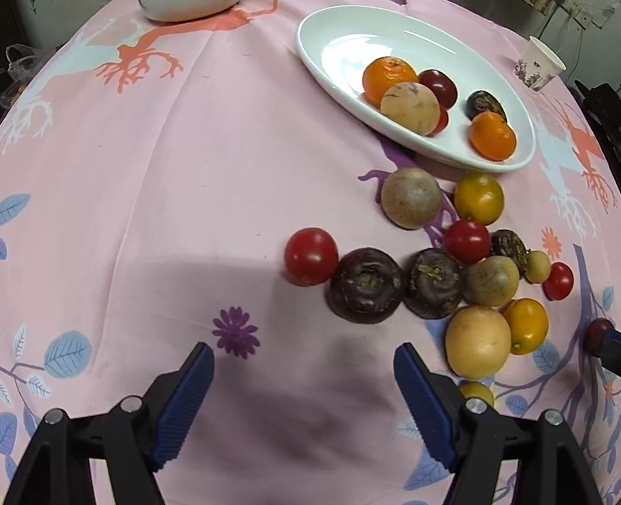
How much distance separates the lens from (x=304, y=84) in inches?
8.61

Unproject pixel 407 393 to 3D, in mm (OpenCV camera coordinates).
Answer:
(37, 52, 97)

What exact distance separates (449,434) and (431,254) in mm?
120

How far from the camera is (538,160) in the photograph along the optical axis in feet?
0.84

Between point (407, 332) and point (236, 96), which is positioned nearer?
point (407, 332)

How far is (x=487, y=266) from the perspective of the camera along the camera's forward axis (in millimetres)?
155

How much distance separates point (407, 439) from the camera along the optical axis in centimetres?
14.1

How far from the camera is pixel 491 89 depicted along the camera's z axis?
263mm

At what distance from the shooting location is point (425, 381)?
0.283 feet

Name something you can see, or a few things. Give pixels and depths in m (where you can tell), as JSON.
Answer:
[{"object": "paper cup", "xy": [539, 62]}, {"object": "white oval plate", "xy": [331, 27], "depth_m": 0.243}]

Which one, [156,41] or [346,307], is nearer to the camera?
[346,307]

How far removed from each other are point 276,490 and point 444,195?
0.22 m

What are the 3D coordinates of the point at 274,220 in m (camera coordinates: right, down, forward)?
(-0.021, -0.019, 0.176)

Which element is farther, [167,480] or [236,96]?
[236,96]

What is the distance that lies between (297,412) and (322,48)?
0.971ft

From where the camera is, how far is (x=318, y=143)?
0.20 meters

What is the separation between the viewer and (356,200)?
19.2 cm
